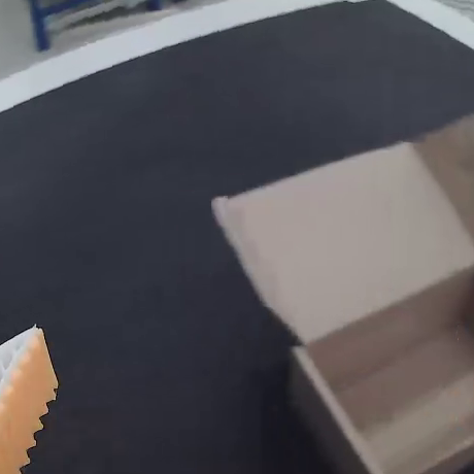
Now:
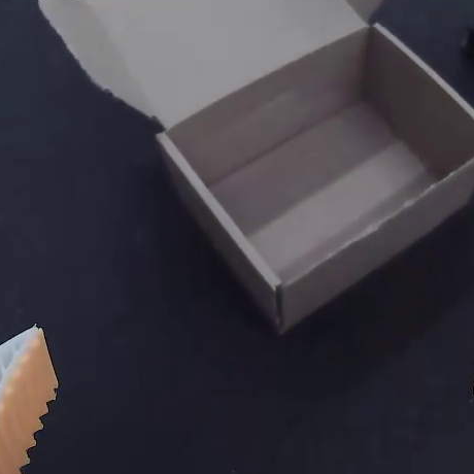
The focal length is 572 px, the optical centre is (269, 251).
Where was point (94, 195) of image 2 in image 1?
[214, 385]
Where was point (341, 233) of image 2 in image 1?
[436, 441]
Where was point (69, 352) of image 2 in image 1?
out of view
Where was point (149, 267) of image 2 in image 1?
[265, 457]
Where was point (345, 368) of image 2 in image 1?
out of view
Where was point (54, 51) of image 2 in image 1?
[174, 233]
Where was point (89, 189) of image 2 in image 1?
[209, 378]
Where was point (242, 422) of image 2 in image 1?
out of view
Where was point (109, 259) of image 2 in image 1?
[227, 445]
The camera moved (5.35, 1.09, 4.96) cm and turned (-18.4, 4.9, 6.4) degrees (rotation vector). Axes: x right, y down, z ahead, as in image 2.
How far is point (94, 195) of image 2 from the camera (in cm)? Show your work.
Same point in image 1: (214, 385)
Lens distortion: too large to triangulate
Depth by eye ≈ 42.0 cm
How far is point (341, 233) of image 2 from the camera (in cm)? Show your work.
Same point in image 1: (436, 441)
Lens distortion: too large to triangulate
Depth by eye ≈ 39.9 cm
